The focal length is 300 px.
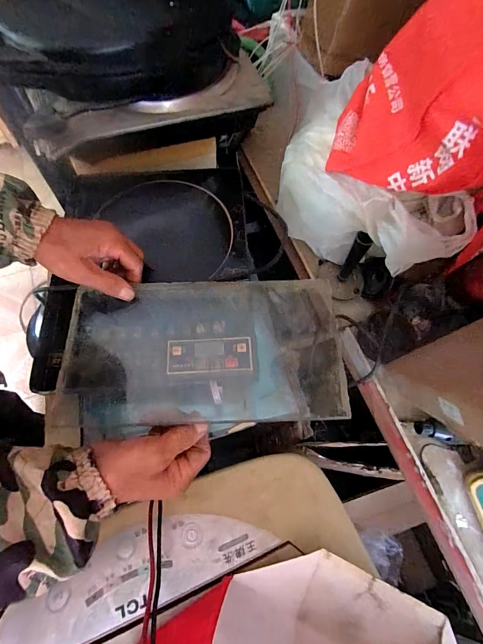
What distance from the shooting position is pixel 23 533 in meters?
0.238

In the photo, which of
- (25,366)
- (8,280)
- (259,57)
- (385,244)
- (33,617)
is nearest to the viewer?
(33,617)

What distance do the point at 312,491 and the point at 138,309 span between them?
31.1 cm

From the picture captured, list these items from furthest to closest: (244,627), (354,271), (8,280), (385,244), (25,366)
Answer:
(8,280) > (25,366) > (354,271) > (385,244) > (244,627)

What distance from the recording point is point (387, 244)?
16.51 inches

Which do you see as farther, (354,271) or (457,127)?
(354,271)

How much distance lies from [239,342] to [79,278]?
194 millimetres

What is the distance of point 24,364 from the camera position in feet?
4.147

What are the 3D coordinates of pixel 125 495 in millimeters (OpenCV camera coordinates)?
(-106, 160, 279)

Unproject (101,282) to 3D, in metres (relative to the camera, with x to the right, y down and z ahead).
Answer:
(-0.160, -0.046, 0.346)

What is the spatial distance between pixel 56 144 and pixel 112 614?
0.610 m

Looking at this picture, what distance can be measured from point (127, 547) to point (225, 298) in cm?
30.3

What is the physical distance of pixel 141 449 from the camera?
28.8 cm

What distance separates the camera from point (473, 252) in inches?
17.03

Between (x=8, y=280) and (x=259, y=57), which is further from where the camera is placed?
(x=8, y=280)

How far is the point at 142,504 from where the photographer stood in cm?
35.5

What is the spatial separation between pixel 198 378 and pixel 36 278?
143.6cm

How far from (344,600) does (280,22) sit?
1.000m

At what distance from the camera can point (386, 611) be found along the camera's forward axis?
0.983 ft

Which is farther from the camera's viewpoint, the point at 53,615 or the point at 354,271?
the point at 354,271

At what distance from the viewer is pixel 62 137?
46.3 cm

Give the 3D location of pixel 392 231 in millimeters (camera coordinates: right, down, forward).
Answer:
(201, -120, 402)

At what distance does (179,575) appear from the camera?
321mm
